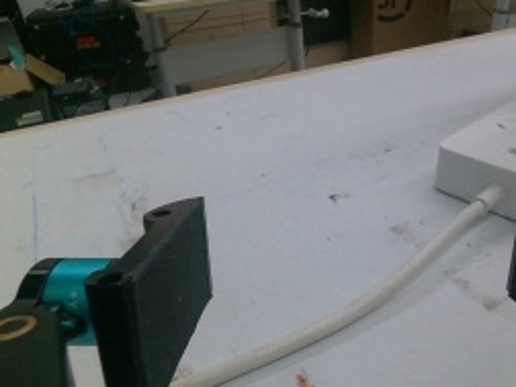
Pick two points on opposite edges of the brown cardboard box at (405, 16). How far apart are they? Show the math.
Physical span ≈ 57.2 cm
Endpoints: (353, 16), (449, 16)
Span in the image = 449 - 353 = 96 px
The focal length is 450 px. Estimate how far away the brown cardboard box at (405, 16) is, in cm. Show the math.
Depth = focal length * physical span / span in the image = 450 * 57.2 / 96 = 268.1 cm
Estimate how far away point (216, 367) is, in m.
0.176
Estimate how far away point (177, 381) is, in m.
0.171
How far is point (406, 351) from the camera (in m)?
0.183
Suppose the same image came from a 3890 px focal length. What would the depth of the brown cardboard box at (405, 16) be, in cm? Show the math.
Depth = focal length * physical span / span in the image = 3890 * 57.2 / 96 = 2317.8 cm
